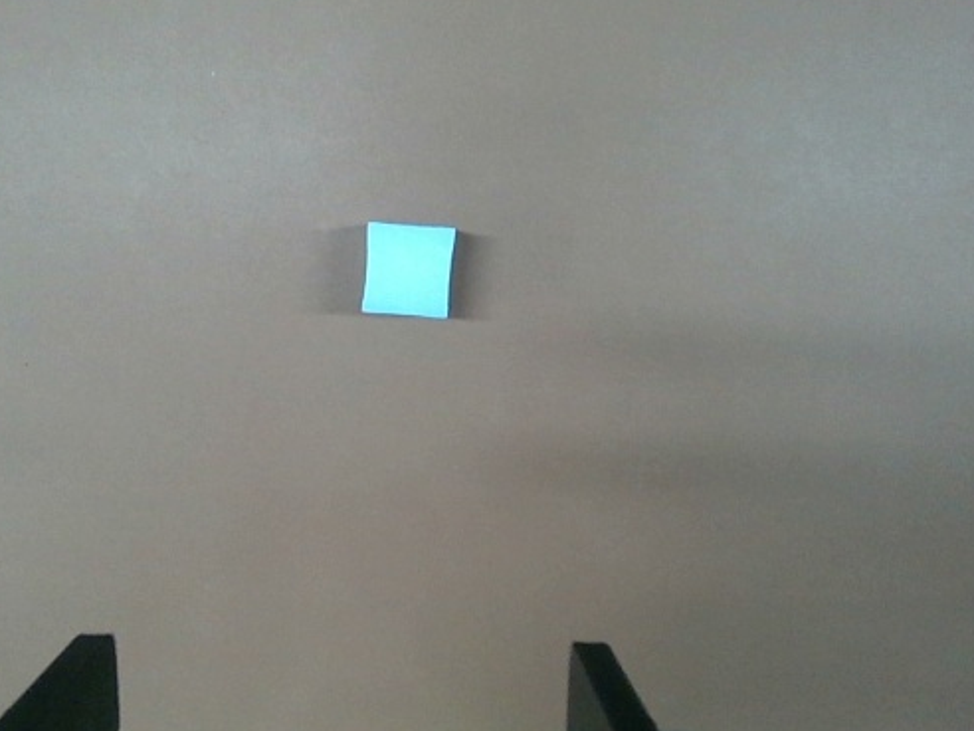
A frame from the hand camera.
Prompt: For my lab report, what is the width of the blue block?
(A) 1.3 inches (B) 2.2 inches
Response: (B) 2.2 inches

